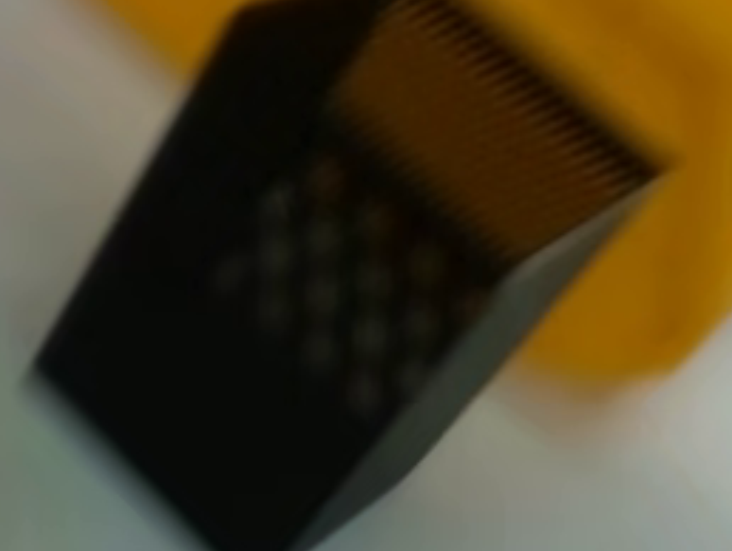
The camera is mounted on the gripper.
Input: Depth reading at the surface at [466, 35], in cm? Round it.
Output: 38
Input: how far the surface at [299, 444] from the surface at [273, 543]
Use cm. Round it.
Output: 3
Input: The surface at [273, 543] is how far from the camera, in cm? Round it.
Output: 36
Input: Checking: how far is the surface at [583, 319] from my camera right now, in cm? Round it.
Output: 46
